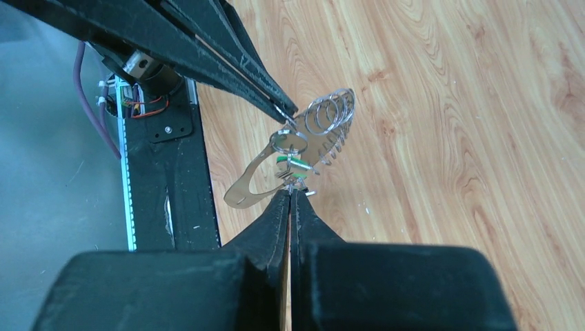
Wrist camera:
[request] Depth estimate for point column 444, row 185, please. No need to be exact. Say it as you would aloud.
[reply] Forty-two centimetres
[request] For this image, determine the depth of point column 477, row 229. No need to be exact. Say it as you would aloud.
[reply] Forty centimetres
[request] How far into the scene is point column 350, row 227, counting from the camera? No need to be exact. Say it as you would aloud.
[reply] Forty-one centimetres
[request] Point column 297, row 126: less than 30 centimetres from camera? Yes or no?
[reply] Yes
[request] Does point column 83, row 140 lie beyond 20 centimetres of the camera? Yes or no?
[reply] Yes
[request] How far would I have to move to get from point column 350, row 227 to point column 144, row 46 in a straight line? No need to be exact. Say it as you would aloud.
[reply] Thirty-five centimetres
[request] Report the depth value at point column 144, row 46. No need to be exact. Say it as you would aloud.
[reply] Twelve centimetres
